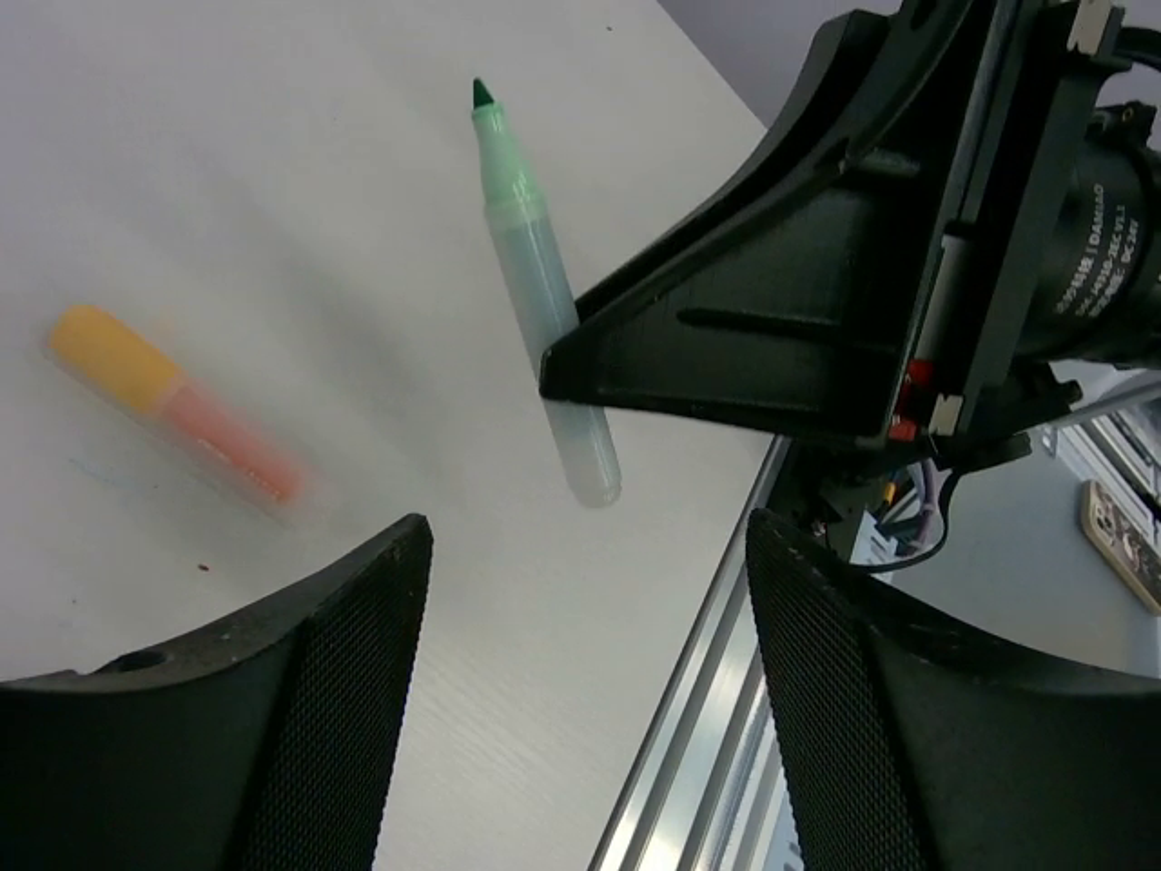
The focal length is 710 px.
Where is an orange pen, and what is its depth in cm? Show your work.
Location: (118, 363)
Edges: (162, 428), (195, 383)
Size in pixels = sqrt((195 - 162)^2 + (428 - 383)^2) = 56 px
Actual size ≈ 2.1 cm
Distance = focal length * actual size / size in pixels = 710 * 2.1 / 56 = 26.6 cm
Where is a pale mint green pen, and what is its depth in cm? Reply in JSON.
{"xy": [521, 234], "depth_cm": 15.7}
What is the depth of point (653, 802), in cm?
33.8
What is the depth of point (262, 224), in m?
0.324
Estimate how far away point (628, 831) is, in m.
0.326
